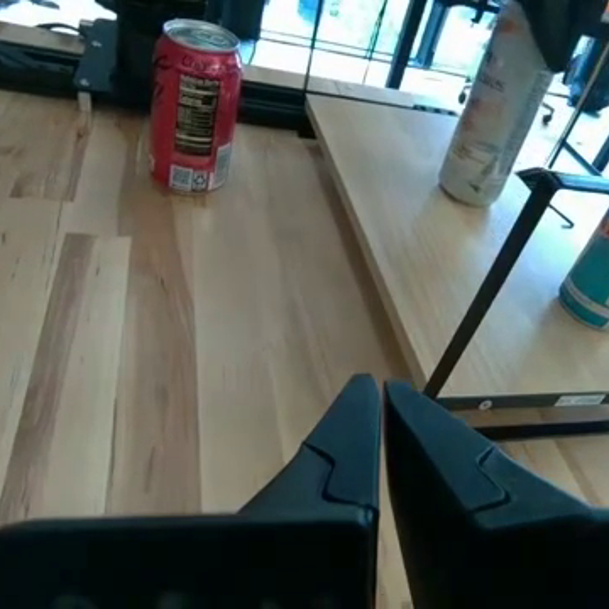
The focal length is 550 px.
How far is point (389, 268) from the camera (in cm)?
37.5
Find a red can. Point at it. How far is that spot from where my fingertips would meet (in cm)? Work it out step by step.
Where the fingertips would meet: pixel (393, 399), depth ≈ 10.9 cm
Red can: pixel (197, 53), depth ≈ 37.8 cm
Forward = object depth − fingertip depth = 37.8 − 10.9 = 26.9 cm
Right of the fingertips ≈ -11.0 cm
Down from the fingertips ≈ -19.3 cm
Total distance = √(forward² + right² + down²) = √(26.9² + (-11.0)² + (-19.3)²) = 34.9 cm
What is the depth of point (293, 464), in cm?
6.8
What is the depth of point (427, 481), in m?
0.07
